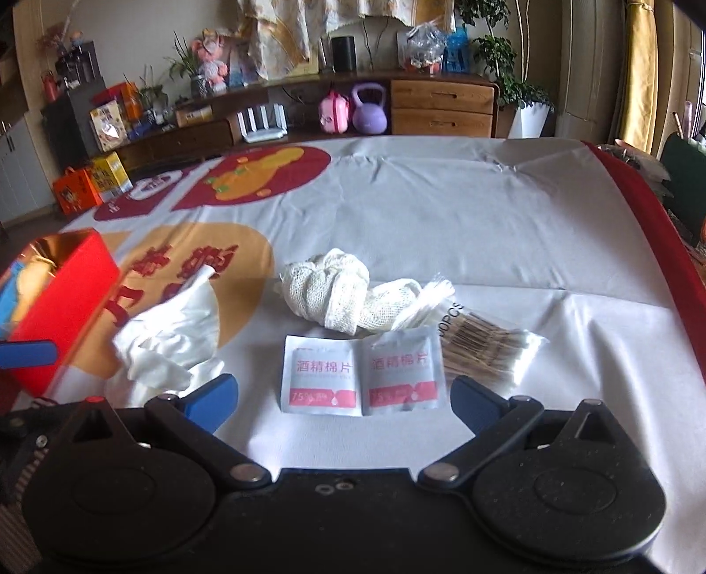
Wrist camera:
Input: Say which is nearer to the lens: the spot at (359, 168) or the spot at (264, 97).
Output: The spot at (359, 168).
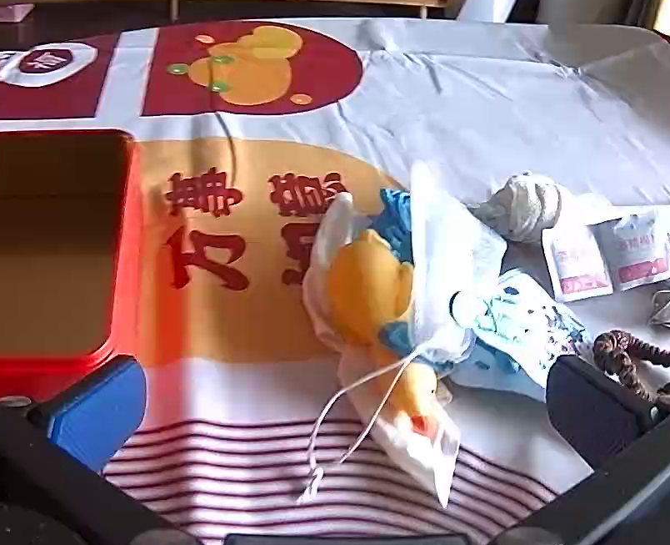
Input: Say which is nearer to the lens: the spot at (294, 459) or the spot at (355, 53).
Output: The spot at (294, 459).
